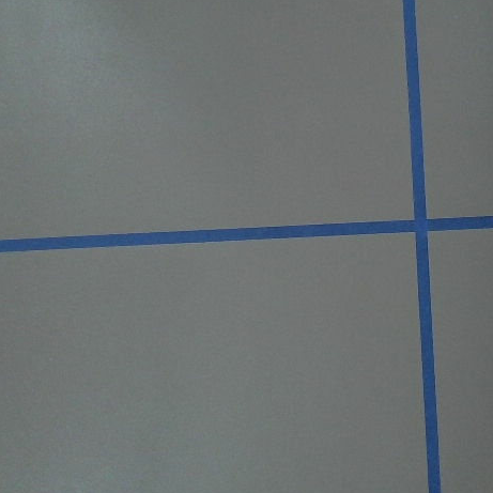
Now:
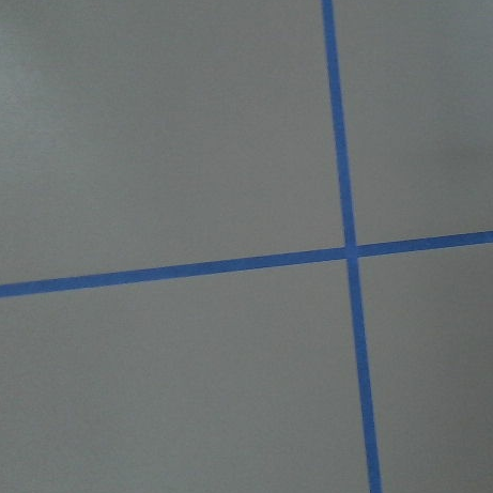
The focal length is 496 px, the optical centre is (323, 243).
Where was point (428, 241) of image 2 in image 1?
out of view
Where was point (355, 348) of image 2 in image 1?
[419, 322]
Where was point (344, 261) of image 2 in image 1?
[413, 234]
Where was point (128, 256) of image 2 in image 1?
[199, 217]
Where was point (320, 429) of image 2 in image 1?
[379, 399]
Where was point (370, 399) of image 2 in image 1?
[431, 374]
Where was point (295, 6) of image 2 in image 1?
out of view
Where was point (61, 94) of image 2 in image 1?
[138, 52]
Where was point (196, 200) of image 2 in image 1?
[267, 165]
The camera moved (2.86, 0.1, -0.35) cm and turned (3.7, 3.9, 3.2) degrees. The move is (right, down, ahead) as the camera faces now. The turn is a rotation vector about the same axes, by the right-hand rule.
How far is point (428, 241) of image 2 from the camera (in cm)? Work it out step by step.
Same point in image 1: out of view, so can't triangulate
Depth ~ 42.7 cm
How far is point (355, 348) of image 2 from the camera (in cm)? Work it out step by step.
Same point in image 1: (419, 322)
Lens distortion: small
With the camera's turn undone = (419, 322) rotated by (-3.7, -3.9, -3.2) degrees = (390, 350)
Parallax in x = 390 - 355 = 35 px
Pixels from centre = 390 - 323 = 67 px
Depth = (focal length * move right - pixels from centre * move ahead) / parallax = (496 * 2.86 - 67 * (-0.35)) / 35 = (1418.56 - (-23.45)) / 35 = 1442.01 / 35 = 41.2 cm
